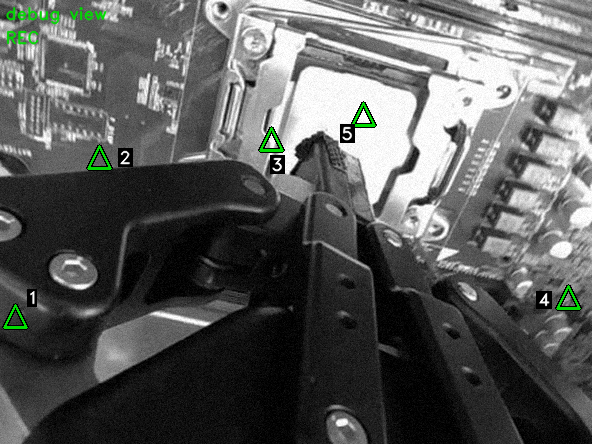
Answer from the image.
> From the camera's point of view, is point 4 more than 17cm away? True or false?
true
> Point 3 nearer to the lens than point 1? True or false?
false
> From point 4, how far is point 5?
12.3cm
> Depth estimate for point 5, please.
17.2cm
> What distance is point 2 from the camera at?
19.0cm
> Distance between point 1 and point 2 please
13.1cm
